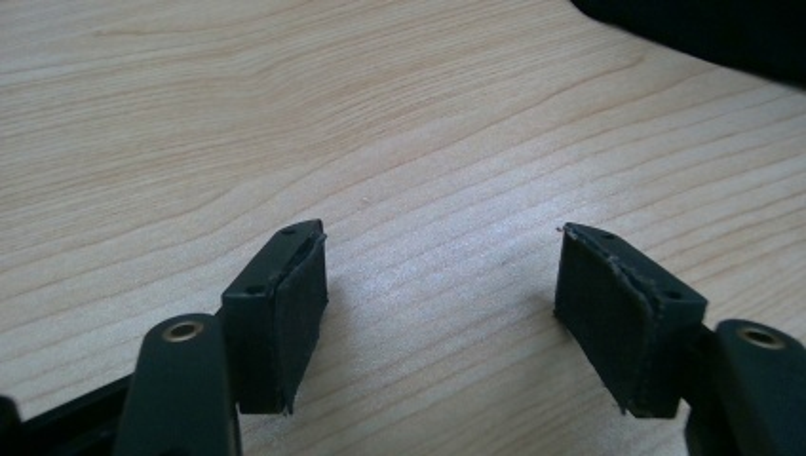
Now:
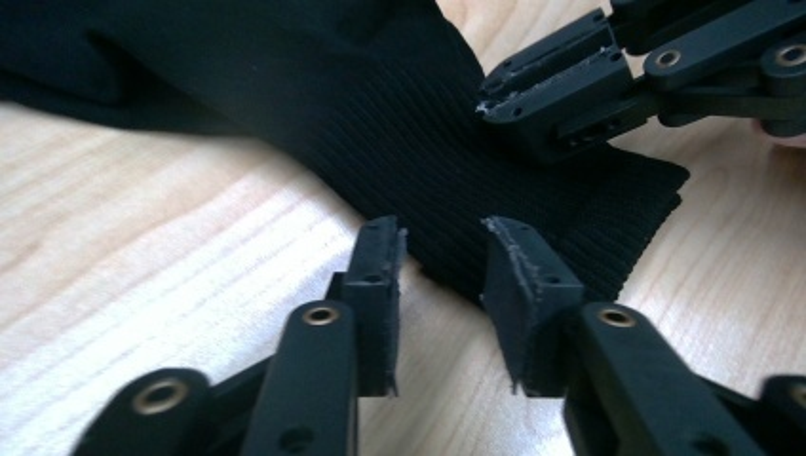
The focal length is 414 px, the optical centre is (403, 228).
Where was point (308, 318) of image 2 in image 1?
on the gripper
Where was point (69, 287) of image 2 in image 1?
[673, 87]
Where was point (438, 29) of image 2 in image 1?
out of view
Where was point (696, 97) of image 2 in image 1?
moved
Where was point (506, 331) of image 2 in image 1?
on the gripper
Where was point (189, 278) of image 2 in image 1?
[760, 103]
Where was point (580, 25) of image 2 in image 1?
moved
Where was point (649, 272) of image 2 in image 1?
out of view
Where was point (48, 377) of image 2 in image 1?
[678, 132]
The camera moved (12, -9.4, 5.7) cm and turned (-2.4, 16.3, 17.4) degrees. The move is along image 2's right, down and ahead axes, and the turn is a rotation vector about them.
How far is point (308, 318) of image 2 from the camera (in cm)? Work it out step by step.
Same point in image 1: it moves with the camera, so can't triangulate
Depth by eye ≈ 6.7 cm
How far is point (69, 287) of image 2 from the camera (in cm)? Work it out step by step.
Same point in image 1: (673, 87)
Lens distortion: small
Without the rotation = (673, 87) rotated by (2.4, -16.3, -17.4) degrees = (484, 34)
Parallax in x = 484 − 69 = 415 px
Pixels from centre = 484 − 403 = 81 px
Depth = (focal length × move right − pixels from centre × move ahead) ÷ parallax = (414 × 12 − 81 × 5.7) ÷ 415 = (4968 − 461.7) ÷ 415 = 4506.3 ÷ 415 = 10.9 cm
